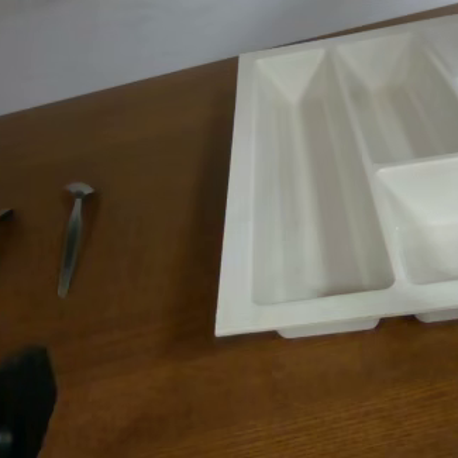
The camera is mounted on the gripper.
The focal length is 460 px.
what sideways move puts the gripper in line with the metal spoon at pixel 79,189? Measure in inches.
left: 6.9
What is the remaining forward travel for the fingers to reach the metal spoon at pixel 79,189? Measure in inches. Number only.
12.0
